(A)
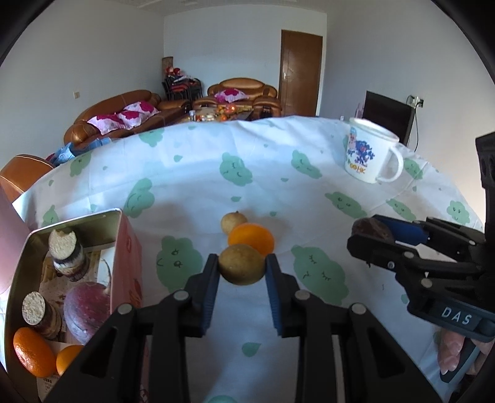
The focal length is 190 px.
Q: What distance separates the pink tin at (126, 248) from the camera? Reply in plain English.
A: It's roughly 0.4 feet from the lens.
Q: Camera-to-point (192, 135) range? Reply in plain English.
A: Around 0.9 feet.
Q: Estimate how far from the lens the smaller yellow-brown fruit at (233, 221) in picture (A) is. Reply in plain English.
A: 0.6 feet from the camera.
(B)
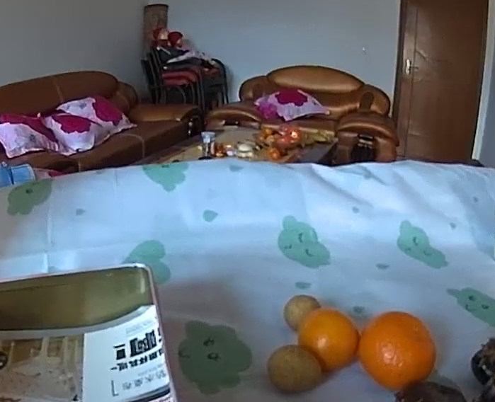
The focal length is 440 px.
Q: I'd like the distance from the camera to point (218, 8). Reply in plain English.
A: It's roughly 13.9 feet from the lens.
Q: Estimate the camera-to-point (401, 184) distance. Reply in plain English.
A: Point (401, 184) sits about 1.5 feet away.
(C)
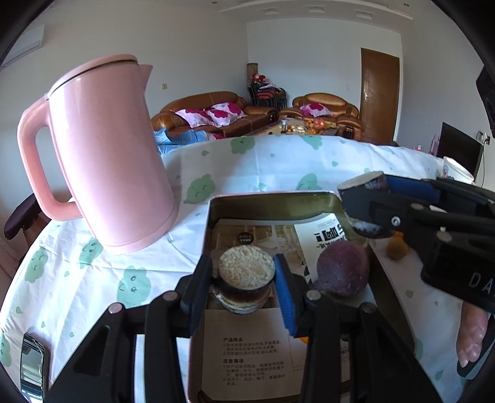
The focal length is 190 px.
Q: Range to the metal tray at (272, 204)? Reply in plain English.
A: It's about 0.7 feet away.
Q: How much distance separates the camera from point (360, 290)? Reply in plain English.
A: The camera is 0.4 feet from point (360, 290).
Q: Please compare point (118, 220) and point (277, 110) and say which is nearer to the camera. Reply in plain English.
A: That would be point (118, 220).
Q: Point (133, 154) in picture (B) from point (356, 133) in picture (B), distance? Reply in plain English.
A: It comes to 5.6 feet.
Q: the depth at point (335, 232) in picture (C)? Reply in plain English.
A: Estimated at 0.7 feet.
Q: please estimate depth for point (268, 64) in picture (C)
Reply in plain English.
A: Depth: 10.9 feet.
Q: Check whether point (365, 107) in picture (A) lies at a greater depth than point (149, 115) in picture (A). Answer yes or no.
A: no
